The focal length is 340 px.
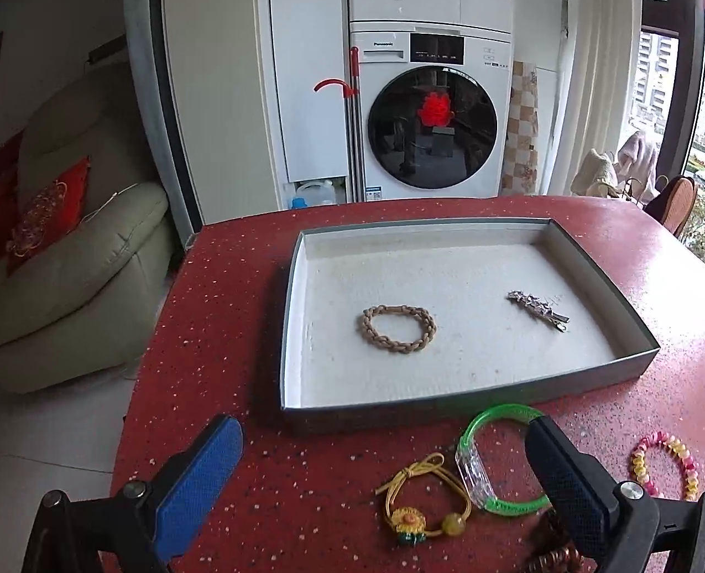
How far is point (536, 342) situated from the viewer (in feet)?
0.816

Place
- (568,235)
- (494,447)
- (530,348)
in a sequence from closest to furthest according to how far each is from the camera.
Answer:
1. (494,447)
2. (530,348)
3. (568,235)

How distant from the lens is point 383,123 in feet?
3.715

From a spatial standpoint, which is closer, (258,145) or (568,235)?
(568,235)

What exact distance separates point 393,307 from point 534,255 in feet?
0.618

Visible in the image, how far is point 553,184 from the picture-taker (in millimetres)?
1190

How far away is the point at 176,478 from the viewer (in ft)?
0.223

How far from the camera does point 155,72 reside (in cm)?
70.1

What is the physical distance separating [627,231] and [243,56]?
0.941 meters

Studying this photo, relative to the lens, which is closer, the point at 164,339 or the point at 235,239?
the point at 164,339

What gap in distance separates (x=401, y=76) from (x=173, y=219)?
2.976 feet

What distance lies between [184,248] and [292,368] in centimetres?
104.9

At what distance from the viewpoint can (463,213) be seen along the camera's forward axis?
443 mm

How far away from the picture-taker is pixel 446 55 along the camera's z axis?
974 mm

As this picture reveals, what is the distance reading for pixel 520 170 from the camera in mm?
1309

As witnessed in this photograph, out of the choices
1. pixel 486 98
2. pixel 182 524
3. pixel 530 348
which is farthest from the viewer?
pixel 486 98

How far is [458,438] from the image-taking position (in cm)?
19.8

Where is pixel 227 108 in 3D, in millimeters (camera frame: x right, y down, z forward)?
(-350, -493, 805)

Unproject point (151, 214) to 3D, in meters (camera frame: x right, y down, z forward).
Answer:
(-0.564, -0.211, 0.825)

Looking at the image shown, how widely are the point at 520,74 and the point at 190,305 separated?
4.626ft

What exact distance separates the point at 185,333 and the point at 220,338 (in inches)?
1.71

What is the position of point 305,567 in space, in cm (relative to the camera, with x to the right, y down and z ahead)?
(-3.1, 15.4, 14.1)

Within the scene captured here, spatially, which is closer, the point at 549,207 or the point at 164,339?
the point at 164,339
